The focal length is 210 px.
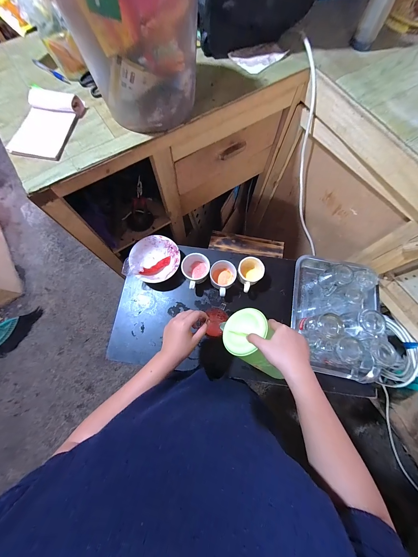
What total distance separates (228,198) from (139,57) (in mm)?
602

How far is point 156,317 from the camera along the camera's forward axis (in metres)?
0.67

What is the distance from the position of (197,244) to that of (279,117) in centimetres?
60.1

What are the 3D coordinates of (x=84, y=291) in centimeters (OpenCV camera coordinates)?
(-79.8, 8.1, 136.5)

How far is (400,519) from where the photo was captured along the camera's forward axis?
2.539ft

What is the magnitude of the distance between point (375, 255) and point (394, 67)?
50.7 centimetres

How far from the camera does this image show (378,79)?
54.5 cm

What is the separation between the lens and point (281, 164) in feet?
2.70

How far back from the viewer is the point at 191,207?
83.9 cm

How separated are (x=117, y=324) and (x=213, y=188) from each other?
1.920 ft

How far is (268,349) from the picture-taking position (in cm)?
38.9

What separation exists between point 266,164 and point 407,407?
1.31m

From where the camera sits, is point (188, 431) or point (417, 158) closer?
point (188, 431)

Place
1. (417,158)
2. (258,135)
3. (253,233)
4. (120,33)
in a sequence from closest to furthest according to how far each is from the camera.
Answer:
(120,33) < (417,158) < (258,135) < (253,233)

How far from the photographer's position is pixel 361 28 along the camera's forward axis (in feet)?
1.81

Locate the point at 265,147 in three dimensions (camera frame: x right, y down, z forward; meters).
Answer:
(0.211, -0.488, 0.789)

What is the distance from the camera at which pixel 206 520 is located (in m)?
0.18

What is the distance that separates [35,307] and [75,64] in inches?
51.55

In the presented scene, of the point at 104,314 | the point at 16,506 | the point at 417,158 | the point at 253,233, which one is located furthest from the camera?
the point at 104,314

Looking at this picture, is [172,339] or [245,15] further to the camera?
[245,15]

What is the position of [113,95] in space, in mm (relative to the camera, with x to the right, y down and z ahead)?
(-194, -370, 430)

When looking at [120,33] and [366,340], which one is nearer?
[120,33]

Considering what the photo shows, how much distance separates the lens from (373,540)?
232 mm
